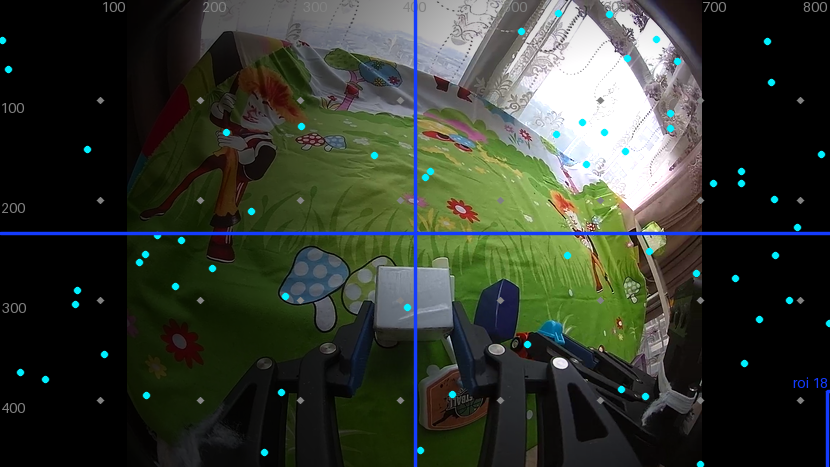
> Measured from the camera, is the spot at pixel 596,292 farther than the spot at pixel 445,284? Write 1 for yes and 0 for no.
1
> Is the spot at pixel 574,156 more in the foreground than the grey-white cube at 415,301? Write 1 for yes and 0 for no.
0
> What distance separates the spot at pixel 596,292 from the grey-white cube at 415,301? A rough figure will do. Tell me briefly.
Best guess: 366 mm.
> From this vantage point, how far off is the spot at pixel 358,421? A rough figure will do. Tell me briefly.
The camera is 103 mm from the spot at pixel 358,421.
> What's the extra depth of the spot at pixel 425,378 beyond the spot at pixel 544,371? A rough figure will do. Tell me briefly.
The spot at pixel 425,378 is 56 mm farther back.
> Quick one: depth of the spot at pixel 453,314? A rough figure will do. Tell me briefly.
I'd say 106 mm.
